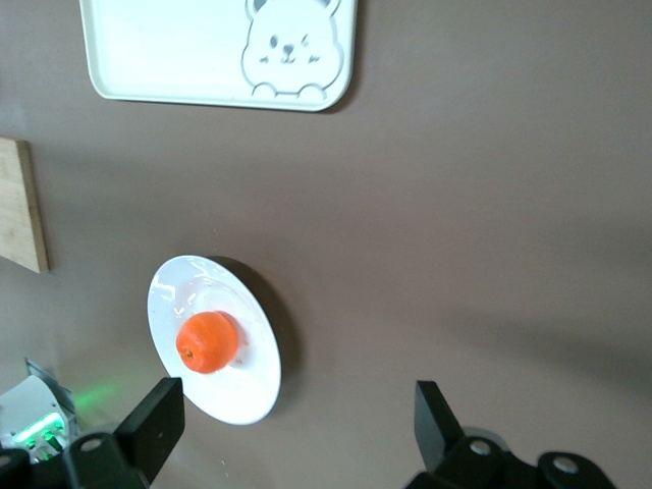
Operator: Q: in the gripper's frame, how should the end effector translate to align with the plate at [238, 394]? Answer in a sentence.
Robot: Correction is 0.102 metres to the left and 0.171 metres down.
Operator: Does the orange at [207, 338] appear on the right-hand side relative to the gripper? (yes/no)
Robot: no
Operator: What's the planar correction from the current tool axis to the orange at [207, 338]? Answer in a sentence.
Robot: In the end effector's frame, pointing the fingers straight at the orange at [207, 338] calls for a shift of 0.128 metres to the left and 0.082 metres down.
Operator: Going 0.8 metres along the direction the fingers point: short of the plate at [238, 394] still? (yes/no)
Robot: no
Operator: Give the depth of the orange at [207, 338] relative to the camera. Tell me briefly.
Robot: About 0.457 metres from the camera.
